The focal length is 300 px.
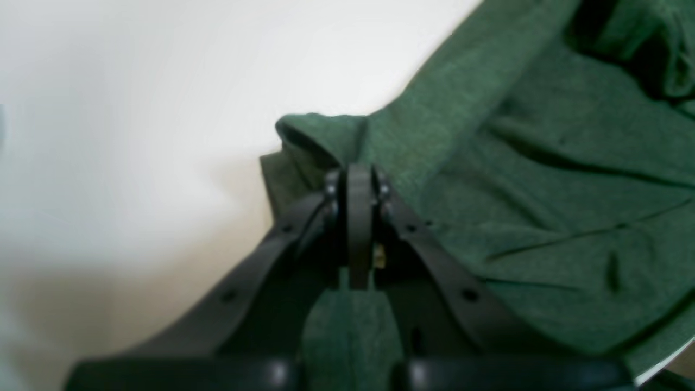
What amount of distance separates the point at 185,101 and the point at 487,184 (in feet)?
0.597

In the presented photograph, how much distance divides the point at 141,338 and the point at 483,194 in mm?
209

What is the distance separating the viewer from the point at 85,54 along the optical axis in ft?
0.559

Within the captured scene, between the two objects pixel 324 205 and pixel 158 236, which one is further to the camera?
pixel 158 236

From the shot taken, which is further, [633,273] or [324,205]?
[633,273]

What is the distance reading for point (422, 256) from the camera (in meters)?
0.074

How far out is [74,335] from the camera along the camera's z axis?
0.161m

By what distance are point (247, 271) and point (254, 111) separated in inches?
4.90

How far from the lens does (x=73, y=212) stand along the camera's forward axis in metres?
0.165

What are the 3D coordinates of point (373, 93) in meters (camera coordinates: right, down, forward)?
(0.012, -0.060, 0.169)

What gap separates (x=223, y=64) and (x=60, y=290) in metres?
0.157

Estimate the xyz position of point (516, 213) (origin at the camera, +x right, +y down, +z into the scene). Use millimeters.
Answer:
(97, 9, 175)

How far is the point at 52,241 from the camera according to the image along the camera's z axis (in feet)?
0.538

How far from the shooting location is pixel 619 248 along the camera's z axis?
0.175 m

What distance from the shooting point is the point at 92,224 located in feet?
0.540

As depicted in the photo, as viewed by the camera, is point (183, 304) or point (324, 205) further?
point (183, 304)

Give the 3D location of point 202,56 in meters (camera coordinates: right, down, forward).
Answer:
(-0.087, -0.082, 0.170)

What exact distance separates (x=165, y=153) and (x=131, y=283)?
0.075 meters

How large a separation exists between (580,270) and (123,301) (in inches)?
10.25

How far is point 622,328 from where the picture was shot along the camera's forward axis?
168 mm

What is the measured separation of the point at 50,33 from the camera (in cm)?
17.1
